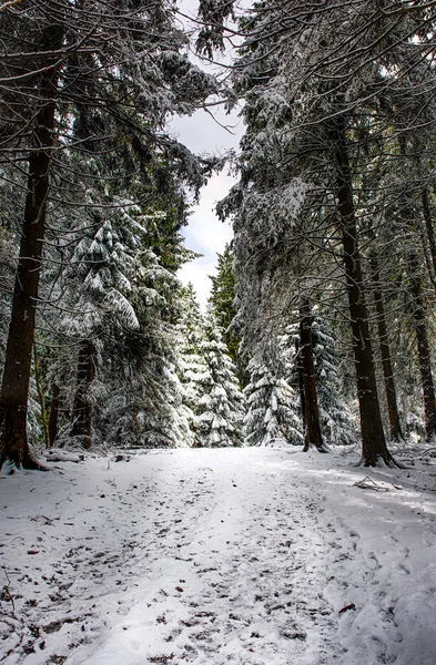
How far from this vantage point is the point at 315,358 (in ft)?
52.5

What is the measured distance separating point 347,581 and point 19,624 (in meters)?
2.62

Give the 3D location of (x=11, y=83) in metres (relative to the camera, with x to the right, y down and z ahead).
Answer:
(-3.40, -4.11, 5.84)

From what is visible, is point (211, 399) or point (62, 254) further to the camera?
point (211, 399)

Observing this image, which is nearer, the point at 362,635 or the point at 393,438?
the point at 362,635

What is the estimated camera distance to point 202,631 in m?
2.55

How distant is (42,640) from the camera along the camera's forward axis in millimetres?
2428

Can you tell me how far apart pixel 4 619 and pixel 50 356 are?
13.2 m

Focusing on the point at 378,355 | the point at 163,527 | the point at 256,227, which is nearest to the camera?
the point at 163,527

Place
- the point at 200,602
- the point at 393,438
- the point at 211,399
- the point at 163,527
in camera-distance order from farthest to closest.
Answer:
1. the point at 211,399
2. the point at 393,438
3. the point at 163,527
4. the point at 200,602

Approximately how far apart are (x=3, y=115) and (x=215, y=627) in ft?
25.2

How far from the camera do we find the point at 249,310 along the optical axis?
31.2 feet

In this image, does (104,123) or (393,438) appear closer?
(104,123)

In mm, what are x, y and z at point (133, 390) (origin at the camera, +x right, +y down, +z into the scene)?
(-3052, 2108, 12828)

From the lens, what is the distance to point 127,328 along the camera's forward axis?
1130 centimetres

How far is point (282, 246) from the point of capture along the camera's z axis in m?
8.53

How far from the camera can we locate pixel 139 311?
12.5m

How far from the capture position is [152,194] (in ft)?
25.1

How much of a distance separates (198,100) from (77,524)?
7.03 meters

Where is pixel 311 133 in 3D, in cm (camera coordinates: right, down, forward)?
(182, -389, 692)

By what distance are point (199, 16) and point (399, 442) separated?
11884 mm

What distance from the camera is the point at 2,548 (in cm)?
359

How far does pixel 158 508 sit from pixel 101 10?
651 cm
